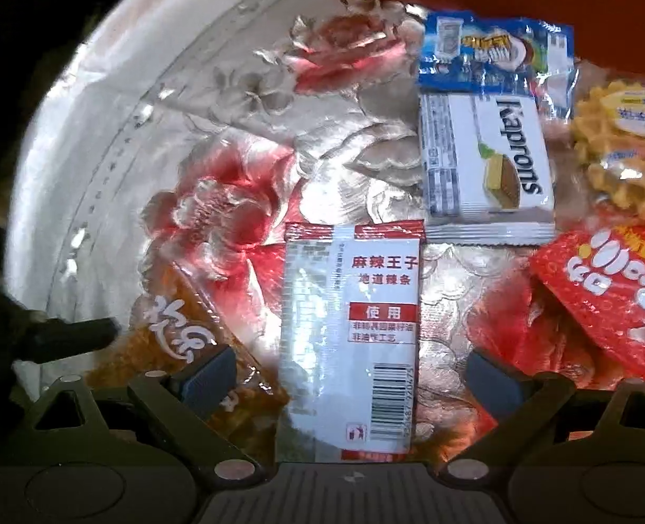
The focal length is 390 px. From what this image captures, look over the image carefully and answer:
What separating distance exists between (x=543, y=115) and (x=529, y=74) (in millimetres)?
25

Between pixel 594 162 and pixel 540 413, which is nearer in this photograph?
pixel 540 413

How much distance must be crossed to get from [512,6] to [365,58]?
100mm

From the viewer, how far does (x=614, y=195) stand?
13.9cm

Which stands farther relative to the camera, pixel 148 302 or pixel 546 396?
pixel 148 302

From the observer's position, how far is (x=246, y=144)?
20.6cm

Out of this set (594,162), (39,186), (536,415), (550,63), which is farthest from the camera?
(39,186)

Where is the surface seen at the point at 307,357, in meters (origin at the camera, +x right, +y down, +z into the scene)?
(-0.006, 0.039, 0.160)

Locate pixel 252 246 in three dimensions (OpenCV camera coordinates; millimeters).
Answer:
(-34, -7, 188)

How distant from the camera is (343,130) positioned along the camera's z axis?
0.645ft

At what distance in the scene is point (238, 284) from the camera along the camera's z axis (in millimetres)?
184

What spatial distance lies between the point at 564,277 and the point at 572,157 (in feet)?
0.242

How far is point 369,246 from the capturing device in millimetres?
167

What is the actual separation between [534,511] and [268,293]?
0.150 m

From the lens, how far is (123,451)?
0.186 ft

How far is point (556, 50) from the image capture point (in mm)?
174

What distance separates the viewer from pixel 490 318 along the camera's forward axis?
15.6cm

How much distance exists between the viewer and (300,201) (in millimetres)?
189

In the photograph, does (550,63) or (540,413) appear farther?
(550,63)

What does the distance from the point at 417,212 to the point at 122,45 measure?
11.20 inches

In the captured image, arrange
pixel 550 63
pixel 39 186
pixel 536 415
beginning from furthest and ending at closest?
1. pixel 39 186
2. pixel 550 63
3. pixel 536 415

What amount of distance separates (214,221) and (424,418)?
137 mm

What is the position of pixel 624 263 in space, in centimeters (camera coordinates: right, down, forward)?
(12.7, 0.1, 13.1)
